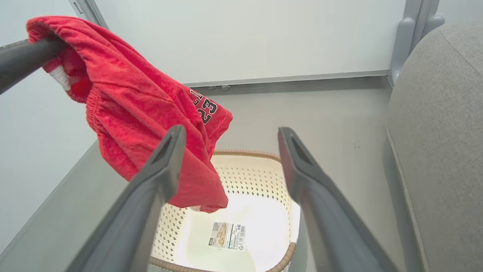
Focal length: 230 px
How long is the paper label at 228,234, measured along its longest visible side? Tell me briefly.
close to 77 mm
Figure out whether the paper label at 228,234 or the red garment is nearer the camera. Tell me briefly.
The closer one is the red garment.
